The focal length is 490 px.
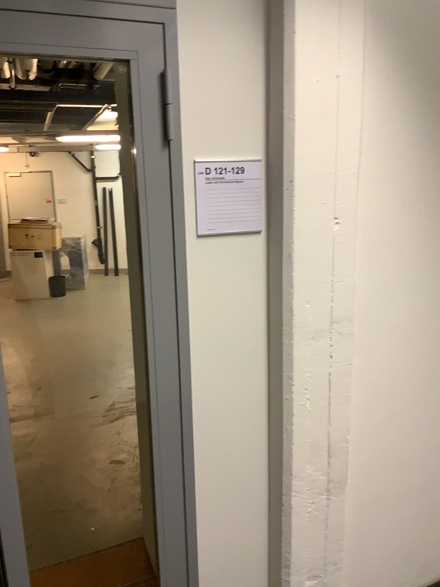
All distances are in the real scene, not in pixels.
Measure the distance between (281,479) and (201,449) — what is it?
29 cm

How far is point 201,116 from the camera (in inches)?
54.3

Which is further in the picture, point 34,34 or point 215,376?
point 215,376

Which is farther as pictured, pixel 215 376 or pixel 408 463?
pixel 408 463

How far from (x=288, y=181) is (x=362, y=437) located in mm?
937

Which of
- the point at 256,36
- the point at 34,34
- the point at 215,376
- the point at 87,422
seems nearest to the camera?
the point at 34,34

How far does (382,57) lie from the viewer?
1.45m

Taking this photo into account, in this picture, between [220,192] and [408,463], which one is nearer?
[220,192]

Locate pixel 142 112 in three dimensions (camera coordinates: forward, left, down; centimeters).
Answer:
(134, 21, -48)

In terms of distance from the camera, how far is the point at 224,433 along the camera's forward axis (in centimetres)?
161

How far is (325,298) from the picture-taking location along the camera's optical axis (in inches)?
59.2

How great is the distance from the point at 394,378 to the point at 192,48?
4.10 feet

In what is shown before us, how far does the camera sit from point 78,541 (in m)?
2.72

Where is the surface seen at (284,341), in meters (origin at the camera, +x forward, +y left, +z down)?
(1.50, -0.20, 0.17)

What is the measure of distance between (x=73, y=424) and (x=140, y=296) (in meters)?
2.56

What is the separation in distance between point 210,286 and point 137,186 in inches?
15.4

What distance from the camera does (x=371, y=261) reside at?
1571 millimetres

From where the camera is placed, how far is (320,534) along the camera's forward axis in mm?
1701

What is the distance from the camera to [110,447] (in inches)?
145

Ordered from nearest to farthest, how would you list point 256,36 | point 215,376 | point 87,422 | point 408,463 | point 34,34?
1. point 34,34
2. point 256,36
3. point 215,376
4. point 408,463
5. point 87,422

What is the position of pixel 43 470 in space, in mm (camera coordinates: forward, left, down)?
(3445, 1241, 1293)

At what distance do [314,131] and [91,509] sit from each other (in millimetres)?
2649

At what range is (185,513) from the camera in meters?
1.60
